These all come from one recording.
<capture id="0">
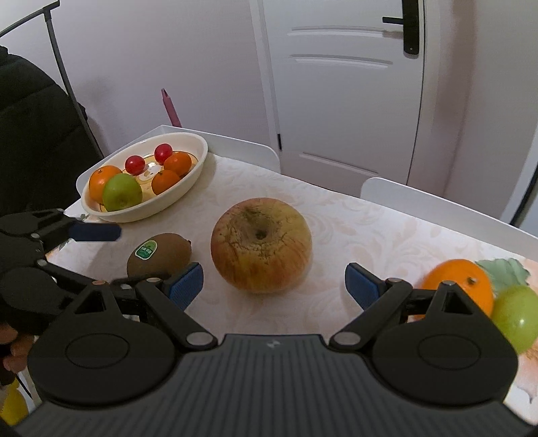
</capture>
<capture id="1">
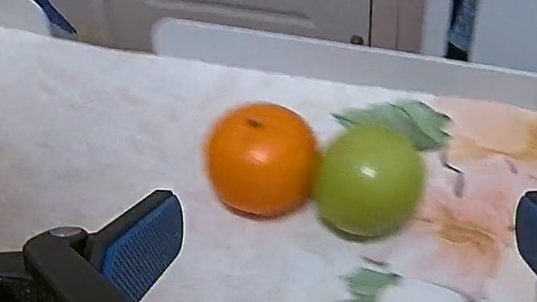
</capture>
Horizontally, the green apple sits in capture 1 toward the right.
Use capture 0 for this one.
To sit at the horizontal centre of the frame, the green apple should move right.
